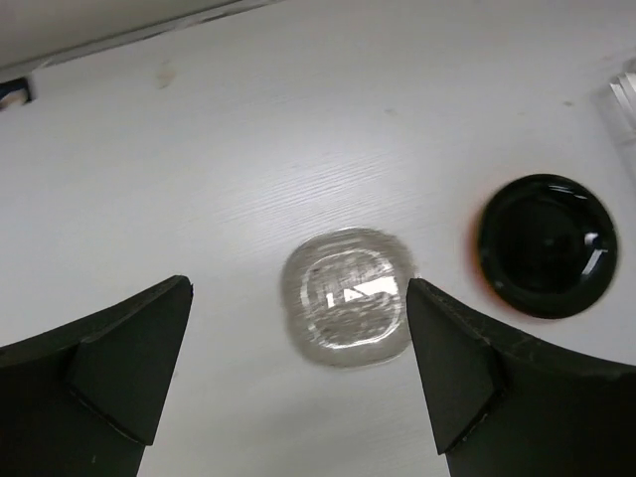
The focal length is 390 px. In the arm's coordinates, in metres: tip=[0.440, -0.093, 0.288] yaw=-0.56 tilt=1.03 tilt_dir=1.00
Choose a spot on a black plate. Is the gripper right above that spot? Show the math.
Black plate: at (547, 238)
Spot straight below the gripper: (302, 295)
Error right in the picture ≈ 0.257 m
Error up in the picture ≈ 0.059 m
Picture right, in the arm's axes = (cos(yaw), sin(yaw)) = (cos(-0.56), sin(-0.56)) = (0.847, -0.531)
Picture up, in the arm's axes = (-sin(yaw), cos(yaw)) = (0.531, 0.847)
Move = error right × picture right + error up × picture up = 0.257 × (0.847, -0.531) + 0.059 × (0.531, 0.847) = (0.249, -0.086) m
New position = tip + move = (0.440, -0.093) + (0.249, -0.086) = (0.689, -0.179) m
Distance to move = √(0.249² + (-0.086)²) = 0.263 m
Lined up (within 0.02 m)? 0.263 ≥ 0.02, so no
